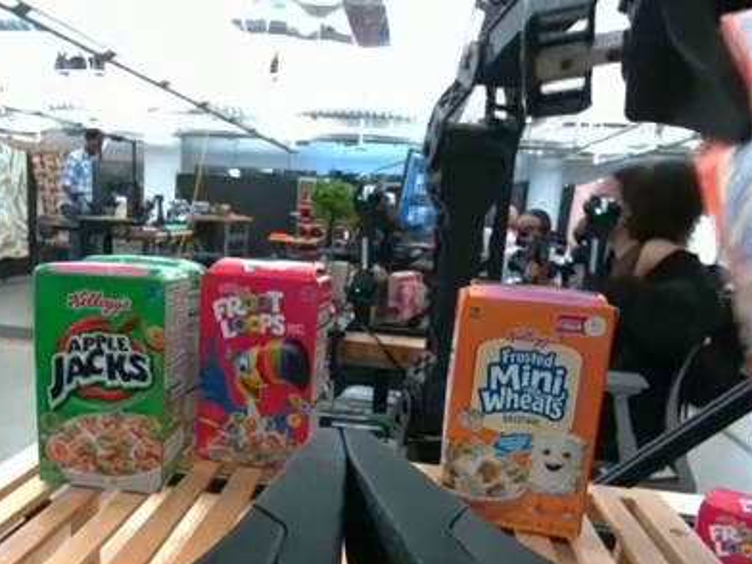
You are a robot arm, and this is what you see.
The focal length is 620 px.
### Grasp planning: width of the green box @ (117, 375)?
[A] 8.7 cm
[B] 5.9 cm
A

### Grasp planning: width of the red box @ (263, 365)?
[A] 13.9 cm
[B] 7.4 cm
B

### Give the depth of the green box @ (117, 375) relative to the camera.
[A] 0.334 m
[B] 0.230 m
A

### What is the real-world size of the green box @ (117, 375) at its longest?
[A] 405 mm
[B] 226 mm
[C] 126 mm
C

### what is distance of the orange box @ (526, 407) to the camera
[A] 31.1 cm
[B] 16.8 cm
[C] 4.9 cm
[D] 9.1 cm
A

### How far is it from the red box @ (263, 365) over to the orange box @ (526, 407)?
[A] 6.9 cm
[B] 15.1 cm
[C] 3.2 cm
B

